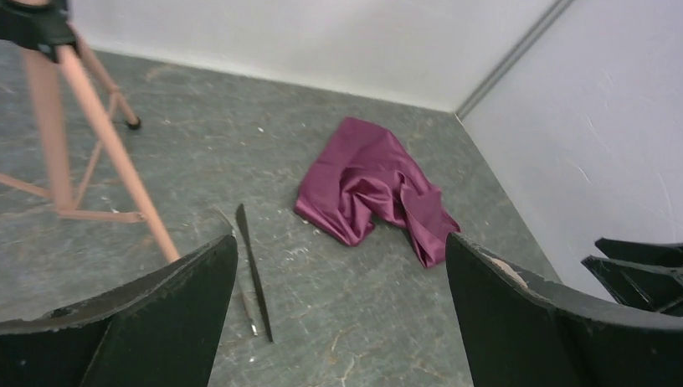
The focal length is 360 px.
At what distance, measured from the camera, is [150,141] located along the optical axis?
1.802 feet

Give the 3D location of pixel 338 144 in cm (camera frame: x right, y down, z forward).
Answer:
(-0.6, -9.6, 71.0)

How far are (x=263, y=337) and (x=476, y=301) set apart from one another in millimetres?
399

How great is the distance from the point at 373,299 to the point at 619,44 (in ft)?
2.509

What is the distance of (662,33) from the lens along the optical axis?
28.01 inches

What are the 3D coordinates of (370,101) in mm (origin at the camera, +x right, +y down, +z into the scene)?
(72, -229, 906)

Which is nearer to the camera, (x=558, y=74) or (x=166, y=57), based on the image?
(x=166, y=57)

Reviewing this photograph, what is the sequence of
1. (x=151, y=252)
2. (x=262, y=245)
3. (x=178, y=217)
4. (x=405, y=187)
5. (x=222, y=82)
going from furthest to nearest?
1. (x=222, y=82)
2. (x=405, y=187)
3. (x=262, y=245)
4. (x=178, y=217)
5. (x=151, y=252)

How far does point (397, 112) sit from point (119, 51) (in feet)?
2.028

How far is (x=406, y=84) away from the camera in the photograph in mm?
954

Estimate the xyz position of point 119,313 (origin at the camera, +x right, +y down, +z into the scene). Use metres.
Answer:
(-0.045, 0.024, 0.072)

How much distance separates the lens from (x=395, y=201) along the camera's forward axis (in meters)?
0.633

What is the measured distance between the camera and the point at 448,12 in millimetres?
808

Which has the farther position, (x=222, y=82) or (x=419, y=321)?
(x=222, y=82)

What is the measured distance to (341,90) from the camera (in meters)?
0.878

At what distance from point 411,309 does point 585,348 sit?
552mm

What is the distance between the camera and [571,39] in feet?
2.799

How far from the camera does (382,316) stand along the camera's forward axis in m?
0.552

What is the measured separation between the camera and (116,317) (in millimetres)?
70

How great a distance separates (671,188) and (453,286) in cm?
81.8

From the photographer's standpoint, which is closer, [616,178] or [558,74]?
[616,178]

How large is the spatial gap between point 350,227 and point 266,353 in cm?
22.4

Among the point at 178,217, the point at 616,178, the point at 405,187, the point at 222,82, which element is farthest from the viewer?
the point at 616,178
